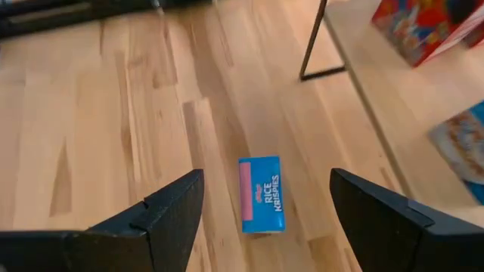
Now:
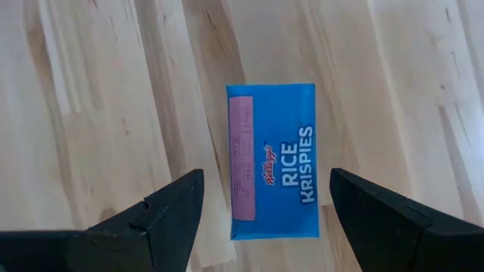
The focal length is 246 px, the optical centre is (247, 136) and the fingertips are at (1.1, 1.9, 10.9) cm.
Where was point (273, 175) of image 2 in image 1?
[260, 198]
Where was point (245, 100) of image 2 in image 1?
[247, 164]
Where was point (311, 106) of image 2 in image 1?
[277, 165]
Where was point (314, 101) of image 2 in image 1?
[279, 163]
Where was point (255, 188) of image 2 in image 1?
[252, 204]
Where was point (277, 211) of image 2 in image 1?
[263, 215]
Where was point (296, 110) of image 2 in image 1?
[270, 168]
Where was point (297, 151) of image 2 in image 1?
[271, 186]
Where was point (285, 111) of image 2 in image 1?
[265, 168]
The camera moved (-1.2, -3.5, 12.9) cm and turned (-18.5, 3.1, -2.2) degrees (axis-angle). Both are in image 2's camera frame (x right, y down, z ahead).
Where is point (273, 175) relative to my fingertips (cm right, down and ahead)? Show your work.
In image 1: (260, 198)
Lens distortion: small
Corrected for the turn = (260, 198) rotated by (18.5, -3.1, 2.2) degrees = (246, 117)
Parallax in y = 117 - 175 = -58 px
Pixels from centre = 117 - 136 = -19 px
Depth = (focal length · move down - pixels from centre · move ahead) / parallax = (246 · (-3.5) - (-19) · 12.9) / (-58) = (-861 - (-245.1)) / (-58) = -615.9 / (-58) = 10.6 cm
Right of the camera = (x - centre x) · depth / focal length = (273 - 247) · 10.6 / 246 = 1.1 cm
Down from the camera = (y - centre y) · depth / focal length = (175 - 136) · 10.6 / 246 = 1.7 cm
Offset = (right, down, depth) - fingertips = (1.1, 1.7, 10.6) - (1.1, 1.9, 10.9) = (0.0, -0.2, -0.3) cm
Would the fingertips close on that exact spot? yes
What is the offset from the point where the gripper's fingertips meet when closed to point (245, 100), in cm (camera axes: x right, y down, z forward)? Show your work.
In image 1: (247, 164)
Lens distortion: small
Corrected for the turn = (247, 164) rotated by (18.5, -3.1, 2.2) degrees = (234, 83)
Parallax in y = 83 - 100 = -17 px
Pixels from centre = 83 - 136 = -53 px
Depth = (focal length · move down - pixels from centre · move ahead) / parallax = (246 · (-3.5) - (-53) · 12.9) / (-17) = (-861 - (-683.7)) / (-17) = -177.3 / (-17) = 10.4 cm
Right of the camera = (x - centre x) · depth / focal length = (245 - 247) · 10.4 / 246 = -0.1 cm
Down from the camera = (y - centre y) · depth / focal length = (100 - 136) · 10.4 / 246 = -1.5 cm
Offset = (right, down, depth) - fingertips = (-0.1, -1.5, 10.4) - (1.1, 1.9, 10.9) = (-1.2, -3.4, -0.5) cm
Would the fingertips close on that exact spot? no
